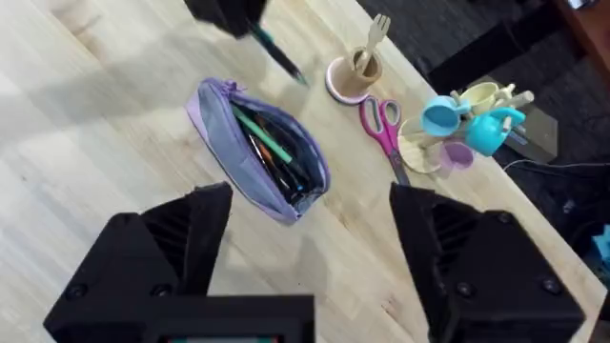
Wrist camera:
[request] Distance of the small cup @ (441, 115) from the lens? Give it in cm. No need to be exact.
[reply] Depth: 51 cm.
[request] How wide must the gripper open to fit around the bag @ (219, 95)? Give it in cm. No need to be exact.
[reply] About 11 cm across.
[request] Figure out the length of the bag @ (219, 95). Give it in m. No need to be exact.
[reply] Looks like 0.21 m.
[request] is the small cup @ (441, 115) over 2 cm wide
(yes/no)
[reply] Yes
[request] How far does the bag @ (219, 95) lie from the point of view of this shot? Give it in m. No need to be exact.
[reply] 0.40 m, roughly.
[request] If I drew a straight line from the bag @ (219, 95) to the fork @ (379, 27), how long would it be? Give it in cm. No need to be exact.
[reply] About 26 cm, straight-line.
